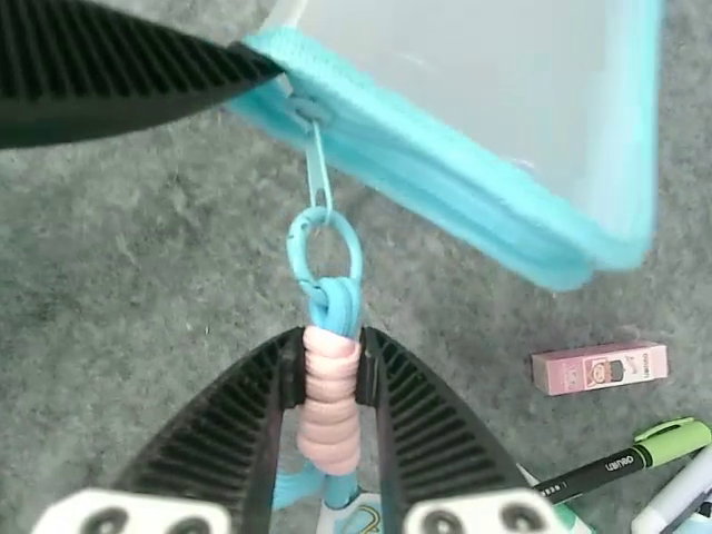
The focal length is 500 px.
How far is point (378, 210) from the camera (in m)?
0.225
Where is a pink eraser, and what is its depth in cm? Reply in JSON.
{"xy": [601, 368], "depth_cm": 22.9}
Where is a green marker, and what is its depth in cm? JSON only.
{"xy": [629, 454], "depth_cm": 23.2}
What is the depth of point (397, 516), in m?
0.079
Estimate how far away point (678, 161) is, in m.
0.247
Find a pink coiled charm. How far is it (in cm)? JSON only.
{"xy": [330, 406], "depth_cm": 12.5}
